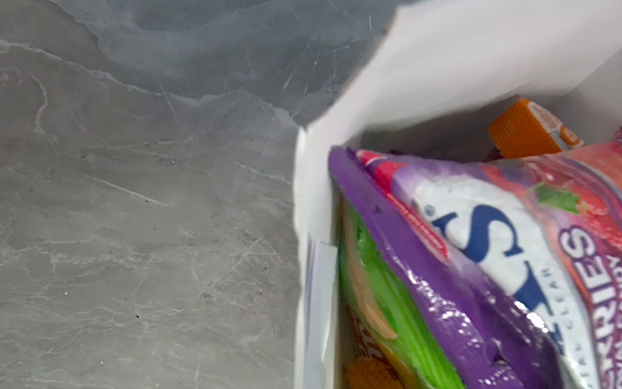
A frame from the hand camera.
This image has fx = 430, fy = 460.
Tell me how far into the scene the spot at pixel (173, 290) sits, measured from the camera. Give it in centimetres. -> Approximately 30.8cm.
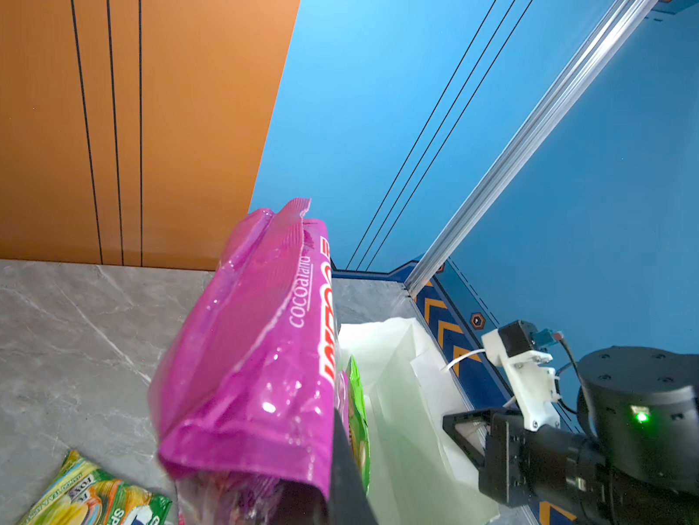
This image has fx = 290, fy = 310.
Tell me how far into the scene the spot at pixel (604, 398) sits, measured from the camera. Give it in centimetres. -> Approximately 20.9cm.
